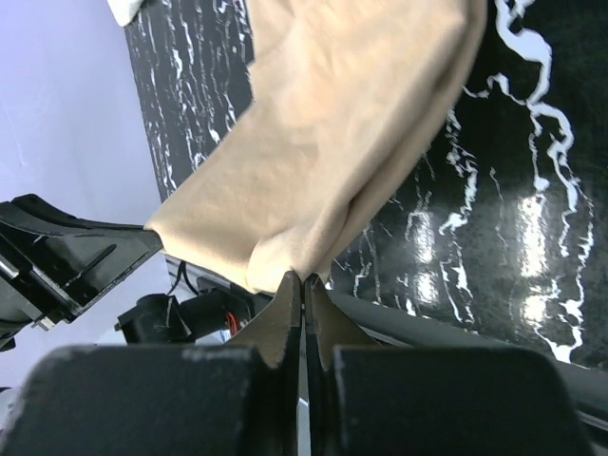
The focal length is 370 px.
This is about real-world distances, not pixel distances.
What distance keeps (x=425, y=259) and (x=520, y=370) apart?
247 millimetres

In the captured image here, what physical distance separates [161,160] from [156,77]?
0.484 feet

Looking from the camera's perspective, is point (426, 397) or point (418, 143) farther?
point (418, 143)

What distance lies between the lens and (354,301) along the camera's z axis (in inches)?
13.64

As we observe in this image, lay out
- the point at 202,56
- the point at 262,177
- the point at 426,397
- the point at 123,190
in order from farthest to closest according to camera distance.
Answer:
the point at 123,190
the point at 202,56
the point at 262,177
the point at 426,397

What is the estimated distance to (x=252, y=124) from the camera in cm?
33.1

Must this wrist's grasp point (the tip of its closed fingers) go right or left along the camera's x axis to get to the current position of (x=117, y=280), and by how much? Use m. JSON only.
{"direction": "left", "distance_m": 0.150}

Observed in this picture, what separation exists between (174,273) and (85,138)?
0.32 meters

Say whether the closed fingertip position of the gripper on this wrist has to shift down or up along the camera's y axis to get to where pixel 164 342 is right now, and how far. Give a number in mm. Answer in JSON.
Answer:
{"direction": "down", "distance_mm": 130}

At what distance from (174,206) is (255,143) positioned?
8.9 centimetres

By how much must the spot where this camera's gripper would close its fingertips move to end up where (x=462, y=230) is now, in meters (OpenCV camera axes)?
(0.102, -0.020, 0.092)

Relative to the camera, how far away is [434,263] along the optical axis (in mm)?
264

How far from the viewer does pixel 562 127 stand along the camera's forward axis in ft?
0.60

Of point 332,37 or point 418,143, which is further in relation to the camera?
point 332,37

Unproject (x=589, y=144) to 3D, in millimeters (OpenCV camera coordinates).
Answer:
(135, -42, 176)

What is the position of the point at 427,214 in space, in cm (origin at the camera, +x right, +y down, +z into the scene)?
(8.3, -1.2, 25.9)

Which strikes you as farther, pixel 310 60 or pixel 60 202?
pixel 60 202

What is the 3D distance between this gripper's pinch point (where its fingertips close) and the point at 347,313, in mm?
223

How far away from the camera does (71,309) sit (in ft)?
0.93

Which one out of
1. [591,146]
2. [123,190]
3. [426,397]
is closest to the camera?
[426,397]

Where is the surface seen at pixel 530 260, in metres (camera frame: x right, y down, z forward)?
(0.127, 0.016, 0.211)

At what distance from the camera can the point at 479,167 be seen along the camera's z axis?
22.2 centimetres

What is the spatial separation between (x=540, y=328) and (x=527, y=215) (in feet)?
0.22

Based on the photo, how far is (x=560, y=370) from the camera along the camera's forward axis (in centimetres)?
21.3

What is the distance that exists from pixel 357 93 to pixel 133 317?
1.411ft

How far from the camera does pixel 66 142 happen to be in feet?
2.31

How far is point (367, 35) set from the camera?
0.793 ft
